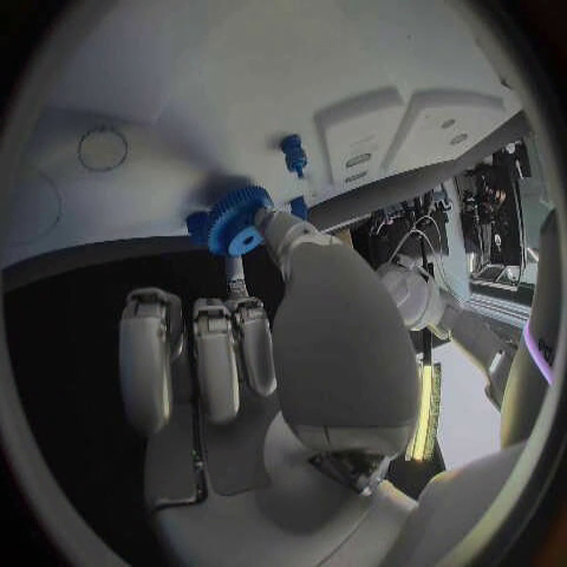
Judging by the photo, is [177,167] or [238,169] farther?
[238,169]

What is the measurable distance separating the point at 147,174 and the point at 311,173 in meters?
0.132

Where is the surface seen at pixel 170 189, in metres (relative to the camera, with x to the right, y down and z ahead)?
(-0.073, -0.050, 0.085)

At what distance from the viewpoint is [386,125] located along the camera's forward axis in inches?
2.94

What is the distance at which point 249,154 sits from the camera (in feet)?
0.290

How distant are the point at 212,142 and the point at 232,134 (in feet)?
0.037

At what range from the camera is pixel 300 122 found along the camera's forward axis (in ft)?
0.239

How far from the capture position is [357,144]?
0.303 ft

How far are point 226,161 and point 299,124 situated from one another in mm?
48

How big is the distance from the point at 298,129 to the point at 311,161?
4.2 cm

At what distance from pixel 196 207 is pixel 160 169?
59 millimetres

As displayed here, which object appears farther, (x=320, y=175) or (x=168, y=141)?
(x=320, y=175)

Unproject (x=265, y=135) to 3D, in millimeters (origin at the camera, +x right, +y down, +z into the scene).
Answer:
(-8, -68, 76)

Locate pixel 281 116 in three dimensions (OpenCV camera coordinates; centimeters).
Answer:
(0.1, -7.0, 6.6)

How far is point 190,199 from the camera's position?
0.108m

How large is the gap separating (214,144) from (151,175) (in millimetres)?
39

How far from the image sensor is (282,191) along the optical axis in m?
0.160

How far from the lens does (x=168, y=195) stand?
8.9 cm

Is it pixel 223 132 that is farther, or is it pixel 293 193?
pixel 293 193

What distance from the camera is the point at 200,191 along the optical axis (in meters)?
0.106

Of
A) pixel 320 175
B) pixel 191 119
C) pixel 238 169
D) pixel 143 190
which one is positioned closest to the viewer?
pixel 191 119

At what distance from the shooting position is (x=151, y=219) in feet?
0.335

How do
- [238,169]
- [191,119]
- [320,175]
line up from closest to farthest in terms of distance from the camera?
[191,119]
[238,169]
[320,175]
